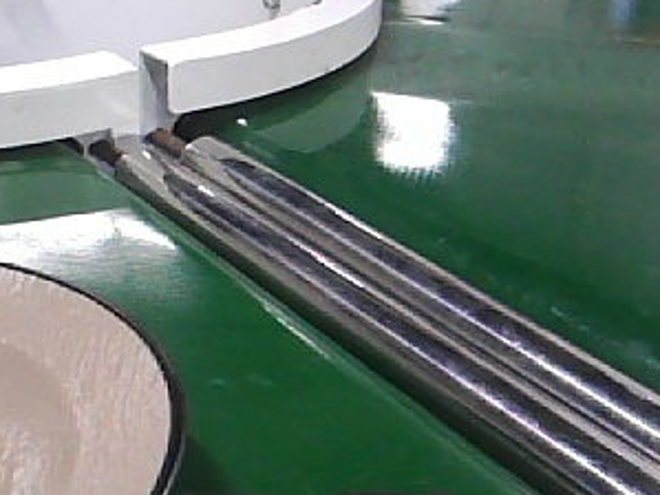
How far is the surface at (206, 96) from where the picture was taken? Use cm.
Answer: Around 65.7 centimetres.
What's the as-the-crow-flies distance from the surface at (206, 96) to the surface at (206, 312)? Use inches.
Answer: It's about 9.2 inches.
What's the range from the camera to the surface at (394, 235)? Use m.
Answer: 0.537 metres from the camera.
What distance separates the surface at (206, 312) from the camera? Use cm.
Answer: It's roughly 45.5 centimetres from the lens.
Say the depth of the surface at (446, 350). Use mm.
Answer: Roughly 441 millimetres from the viewpoint.
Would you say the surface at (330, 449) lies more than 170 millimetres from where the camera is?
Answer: yes
